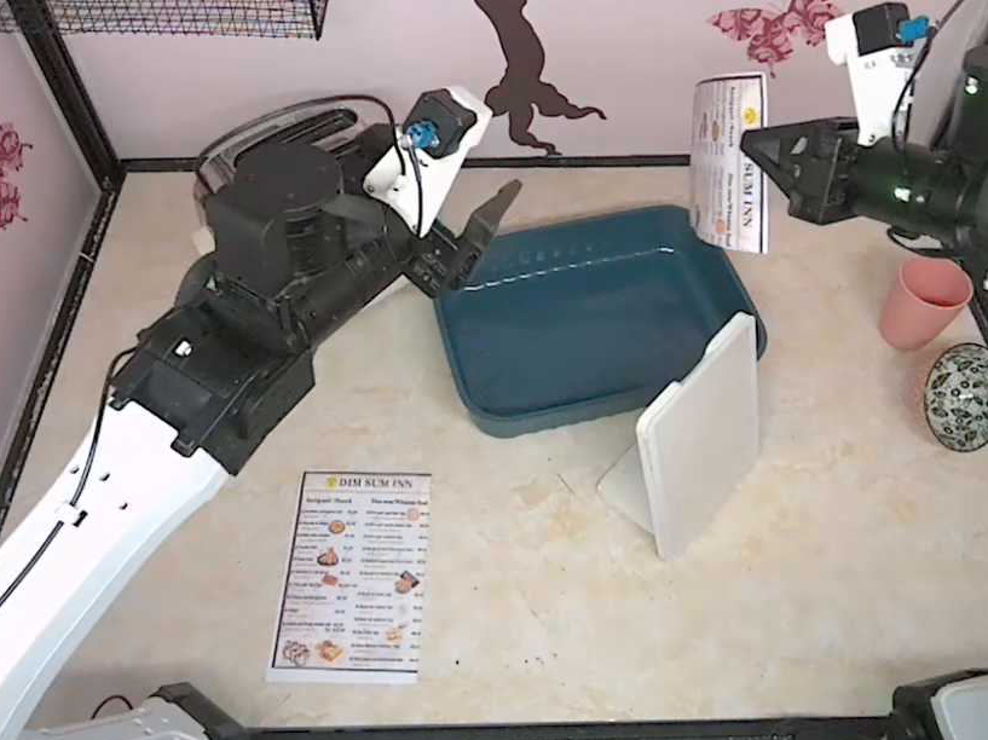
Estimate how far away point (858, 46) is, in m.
0.59
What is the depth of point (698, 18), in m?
1.13
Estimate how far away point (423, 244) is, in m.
0.57
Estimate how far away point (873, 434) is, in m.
0.98
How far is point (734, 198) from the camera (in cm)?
69.8
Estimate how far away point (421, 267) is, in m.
0.59
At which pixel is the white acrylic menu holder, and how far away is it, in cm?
(706, 422), 89.1 cm
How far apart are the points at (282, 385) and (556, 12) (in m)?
0.76
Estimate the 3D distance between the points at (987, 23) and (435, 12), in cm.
70.6
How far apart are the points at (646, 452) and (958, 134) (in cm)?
37.4
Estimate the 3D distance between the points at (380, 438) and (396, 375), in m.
0.09
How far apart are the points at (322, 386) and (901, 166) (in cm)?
69.0
